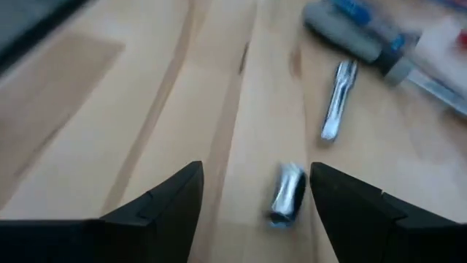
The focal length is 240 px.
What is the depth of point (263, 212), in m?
0.111
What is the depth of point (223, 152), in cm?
12.7
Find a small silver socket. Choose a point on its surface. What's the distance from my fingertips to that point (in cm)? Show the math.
Where the fingertips would meet: at (259, 173), depth ≈ 10.9 cm
Small silver socket: at (286, 191), depth ≈ 10.8 cm
Ahead = object depth − fingertip depth = 10.8 − 10.9 = -0.1 cm
Right of the fingertips ≈ 1.2 cm
Down from the fingertips ≈ 0.8 cm
Distance = √(ahead² + right² + down²) = √((-0.1)² + 1.2² + 0.8²) = 1.4 cm
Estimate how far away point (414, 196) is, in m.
0.129
